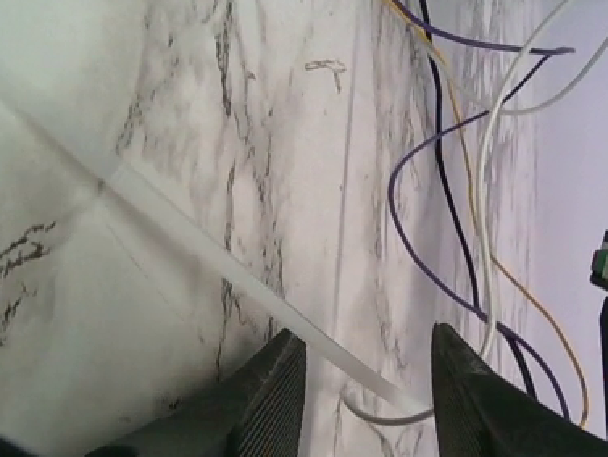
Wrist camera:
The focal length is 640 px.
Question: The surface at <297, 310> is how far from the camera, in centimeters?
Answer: About 16.8 cm

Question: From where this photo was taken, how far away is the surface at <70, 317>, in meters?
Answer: About 0.100 m

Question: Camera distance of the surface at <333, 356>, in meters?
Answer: About 0.187 m

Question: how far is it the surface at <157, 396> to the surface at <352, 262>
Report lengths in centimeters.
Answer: About 9.7 cm

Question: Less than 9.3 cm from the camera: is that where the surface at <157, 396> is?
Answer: No

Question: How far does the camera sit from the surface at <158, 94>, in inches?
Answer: About 4.7 in

